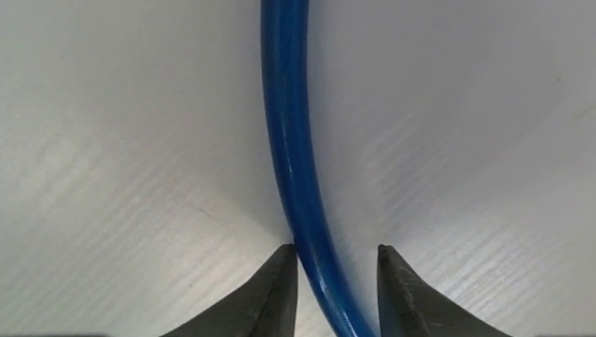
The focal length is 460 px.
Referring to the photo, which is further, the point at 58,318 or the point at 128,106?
the point at 58,318

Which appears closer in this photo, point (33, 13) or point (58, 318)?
point (33, 13)

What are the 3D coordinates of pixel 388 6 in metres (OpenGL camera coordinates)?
(0.024, 0.043, -0.123)

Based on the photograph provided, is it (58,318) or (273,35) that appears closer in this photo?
(273,35)

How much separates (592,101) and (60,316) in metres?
0.186

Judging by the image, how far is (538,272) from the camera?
156 mm

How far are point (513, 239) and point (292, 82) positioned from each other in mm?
92

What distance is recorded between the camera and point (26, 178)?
141 mm

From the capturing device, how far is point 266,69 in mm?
126

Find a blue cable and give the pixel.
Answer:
[289,102]

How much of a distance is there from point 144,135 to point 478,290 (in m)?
0.123

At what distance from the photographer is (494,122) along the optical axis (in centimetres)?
13.4

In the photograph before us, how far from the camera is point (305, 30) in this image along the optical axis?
124 mm

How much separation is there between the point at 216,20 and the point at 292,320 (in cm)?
8.2

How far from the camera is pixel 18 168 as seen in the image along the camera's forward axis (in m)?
0.140

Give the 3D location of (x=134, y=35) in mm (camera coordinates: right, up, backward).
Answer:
(-42, 34, -126)

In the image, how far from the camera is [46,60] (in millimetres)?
128

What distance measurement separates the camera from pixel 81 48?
0.127 metres
